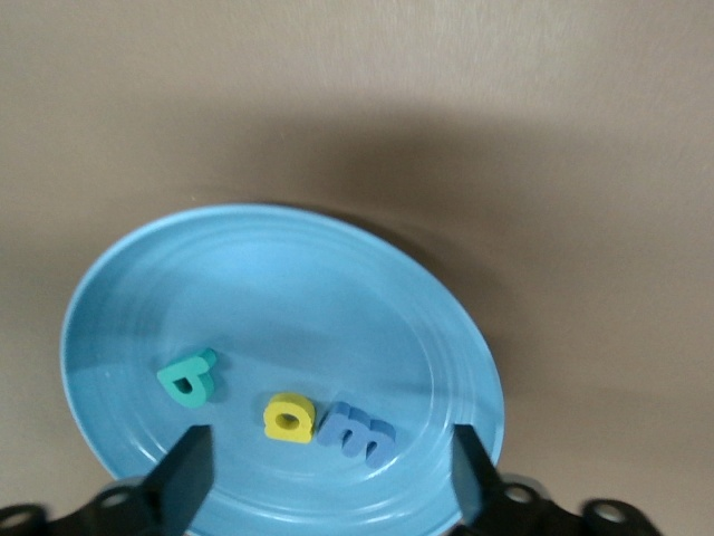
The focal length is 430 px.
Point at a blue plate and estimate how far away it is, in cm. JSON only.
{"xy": [280, 290], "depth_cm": 18.7}
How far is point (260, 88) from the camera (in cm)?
16.0
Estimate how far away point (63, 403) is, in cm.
23.7
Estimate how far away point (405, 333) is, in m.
0.19
